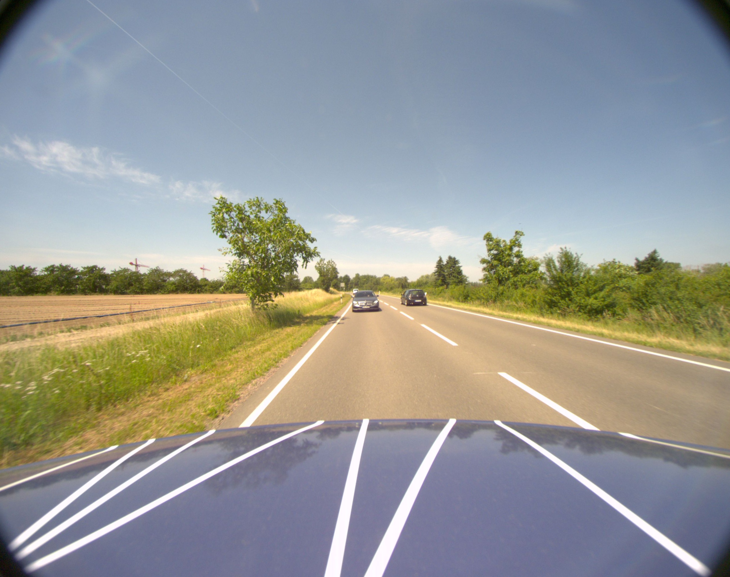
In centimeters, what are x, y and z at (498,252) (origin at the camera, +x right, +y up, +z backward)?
(1027, 300, -1998)

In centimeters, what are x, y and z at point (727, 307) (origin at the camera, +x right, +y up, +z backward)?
(1020, -44, -723)

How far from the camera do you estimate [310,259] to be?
42.4ft

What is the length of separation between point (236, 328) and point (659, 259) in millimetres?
73635

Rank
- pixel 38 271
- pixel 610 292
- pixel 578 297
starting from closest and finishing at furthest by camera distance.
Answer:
pixel 610 292
pixel 578 297
pixel 38 271

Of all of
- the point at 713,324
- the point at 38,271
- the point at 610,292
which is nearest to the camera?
the point at 713,324

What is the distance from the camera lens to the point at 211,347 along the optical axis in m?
6.76

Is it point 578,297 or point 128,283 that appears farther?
point 128,283

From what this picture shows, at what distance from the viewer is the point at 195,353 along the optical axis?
19.8ft

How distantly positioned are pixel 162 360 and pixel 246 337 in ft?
11.8

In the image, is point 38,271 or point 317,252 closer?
point 317,252

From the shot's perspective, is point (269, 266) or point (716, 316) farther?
point (269, 266)

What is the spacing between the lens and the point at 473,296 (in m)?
23.1

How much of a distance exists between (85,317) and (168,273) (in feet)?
171

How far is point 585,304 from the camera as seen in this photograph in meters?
10.8

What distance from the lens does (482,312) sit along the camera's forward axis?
1569 cm

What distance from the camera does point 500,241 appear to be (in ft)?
66.0

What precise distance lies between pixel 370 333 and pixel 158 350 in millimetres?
6194

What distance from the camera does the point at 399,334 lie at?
9.26 meters

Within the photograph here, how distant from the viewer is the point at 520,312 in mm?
13949

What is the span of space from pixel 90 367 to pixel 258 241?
7505 millimetres

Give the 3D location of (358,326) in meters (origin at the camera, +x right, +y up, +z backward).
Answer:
(-0.34, -1.58, -11.44)

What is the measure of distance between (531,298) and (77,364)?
17356 mm
